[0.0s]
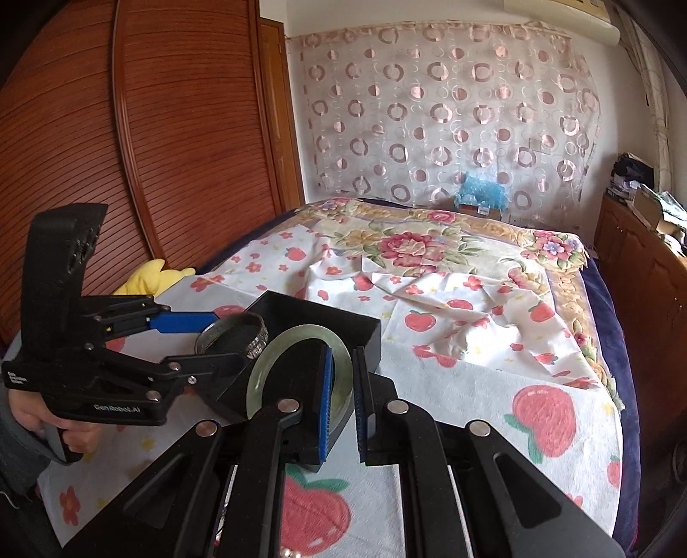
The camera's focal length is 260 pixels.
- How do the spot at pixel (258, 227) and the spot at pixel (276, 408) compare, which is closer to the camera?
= spot at pixel (276, 408)
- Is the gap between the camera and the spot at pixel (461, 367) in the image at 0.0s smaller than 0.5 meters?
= Yep
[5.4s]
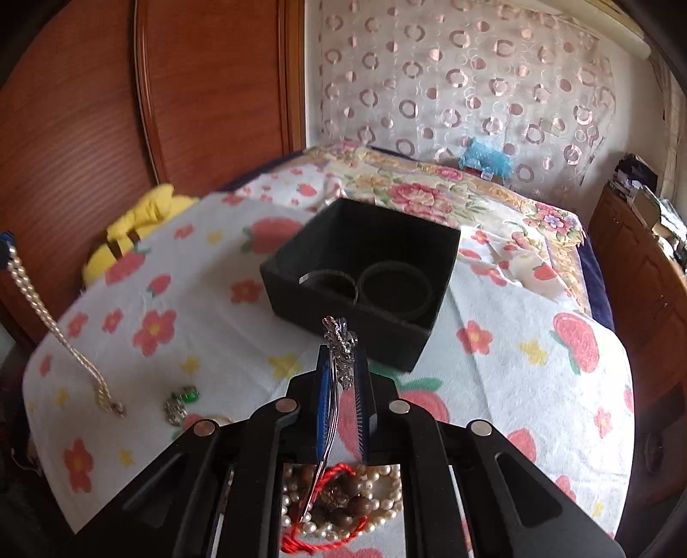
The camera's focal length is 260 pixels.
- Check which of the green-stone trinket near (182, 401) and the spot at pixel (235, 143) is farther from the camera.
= spot at pixel (235, 143)
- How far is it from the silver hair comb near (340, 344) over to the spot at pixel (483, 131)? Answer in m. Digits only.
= 2.018
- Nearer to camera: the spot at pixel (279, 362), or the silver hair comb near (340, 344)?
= silver hair comb near (340, 344)
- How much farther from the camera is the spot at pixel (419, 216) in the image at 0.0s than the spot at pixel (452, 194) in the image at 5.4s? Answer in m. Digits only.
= 0.197
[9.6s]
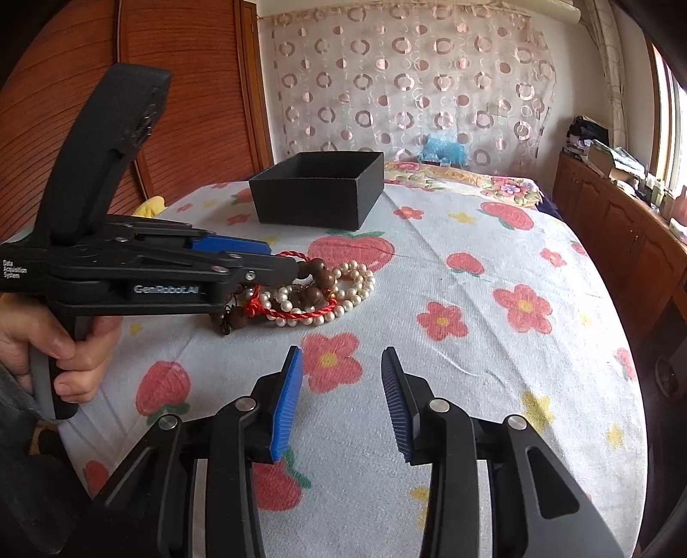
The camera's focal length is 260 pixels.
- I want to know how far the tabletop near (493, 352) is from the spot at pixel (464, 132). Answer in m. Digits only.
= 2.089
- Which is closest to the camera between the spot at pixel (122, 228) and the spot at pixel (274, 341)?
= spot at pixel (122, 228)
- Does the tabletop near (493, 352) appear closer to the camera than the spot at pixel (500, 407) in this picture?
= Nope
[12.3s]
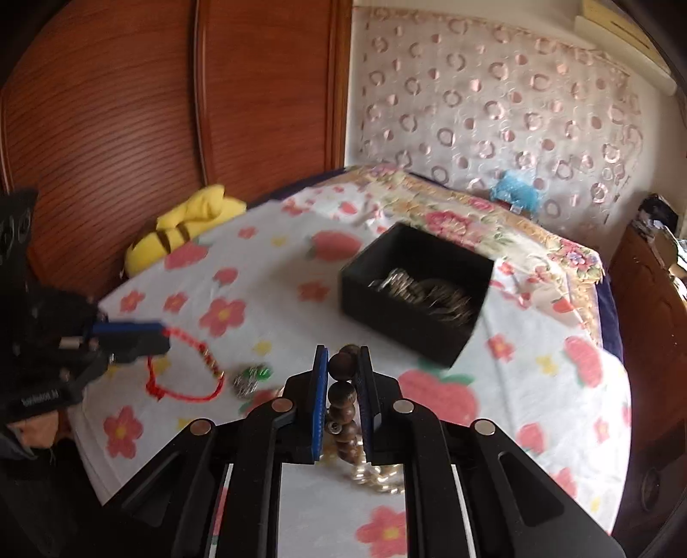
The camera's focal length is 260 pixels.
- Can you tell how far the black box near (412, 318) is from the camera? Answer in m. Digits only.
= 0.215
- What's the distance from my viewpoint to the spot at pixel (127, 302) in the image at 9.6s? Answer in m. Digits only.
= 0.073
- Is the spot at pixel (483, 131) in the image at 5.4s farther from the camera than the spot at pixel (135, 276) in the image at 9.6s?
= Yep
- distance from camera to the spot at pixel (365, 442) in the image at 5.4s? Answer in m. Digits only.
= 0.070
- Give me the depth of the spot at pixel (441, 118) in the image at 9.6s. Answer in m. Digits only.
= 1.607
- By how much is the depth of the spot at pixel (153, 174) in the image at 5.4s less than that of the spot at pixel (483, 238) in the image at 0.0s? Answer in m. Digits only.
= 0.333
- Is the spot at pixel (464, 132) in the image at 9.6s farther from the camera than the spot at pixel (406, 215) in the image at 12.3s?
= Yep
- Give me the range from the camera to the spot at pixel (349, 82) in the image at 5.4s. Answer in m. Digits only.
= 1.589
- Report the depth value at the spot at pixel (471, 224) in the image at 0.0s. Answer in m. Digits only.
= 1.091
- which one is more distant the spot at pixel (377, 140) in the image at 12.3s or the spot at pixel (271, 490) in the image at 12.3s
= spot at pixel (377, 140) in the image at 12.3s
